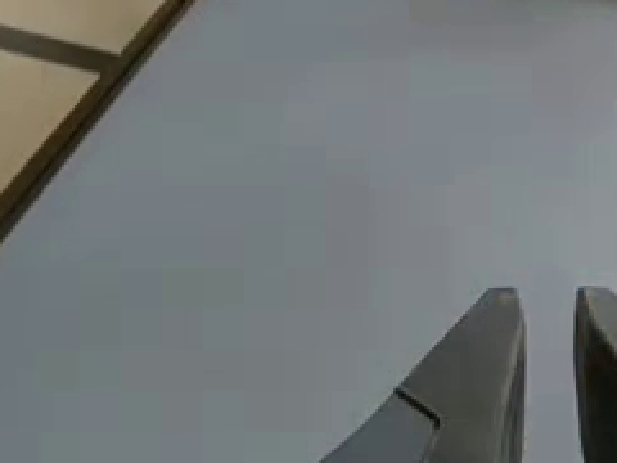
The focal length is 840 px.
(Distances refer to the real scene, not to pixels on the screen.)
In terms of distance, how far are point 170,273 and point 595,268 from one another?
0.216m

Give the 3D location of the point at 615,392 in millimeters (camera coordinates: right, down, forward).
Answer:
(30, 16, 80)

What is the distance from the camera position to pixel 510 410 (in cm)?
7.3

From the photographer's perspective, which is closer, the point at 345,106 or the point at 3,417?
the point at 3,417

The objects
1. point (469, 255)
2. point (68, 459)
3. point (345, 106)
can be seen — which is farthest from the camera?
point (345, 106)

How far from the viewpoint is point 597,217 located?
0.449 meters

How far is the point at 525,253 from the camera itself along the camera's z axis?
435 millimetres

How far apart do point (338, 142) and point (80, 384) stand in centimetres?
19.3

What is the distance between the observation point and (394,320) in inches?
16.16

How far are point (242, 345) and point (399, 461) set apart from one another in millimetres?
346

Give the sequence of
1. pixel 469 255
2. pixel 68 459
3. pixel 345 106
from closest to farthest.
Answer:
pixel 68 459 < pixel 469 255 < pixel 345 106

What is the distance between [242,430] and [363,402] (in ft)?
0.175

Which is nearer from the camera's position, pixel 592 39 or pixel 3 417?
pixel 3 417

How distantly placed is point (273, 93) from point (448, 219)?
14.4 centimetres

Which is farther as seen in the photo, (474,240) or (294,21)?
(294,21)

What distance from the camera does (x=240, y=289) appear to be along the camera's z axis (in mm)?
428

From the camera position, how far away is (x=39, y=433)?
383 mm

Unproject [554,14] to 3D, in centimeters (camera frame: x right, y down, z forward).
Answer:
(17.6, -15.7, 57.8)

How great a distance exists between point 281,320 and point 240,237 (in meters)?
0.057

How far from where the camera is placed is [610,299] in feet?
0.315

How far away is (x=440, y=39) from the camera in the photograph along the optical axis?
0.559 metres

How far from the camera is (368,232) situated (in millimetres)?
448

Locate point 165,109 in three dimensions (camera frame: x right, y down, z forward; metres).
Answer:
(-0.080, -0.072, 0.516)
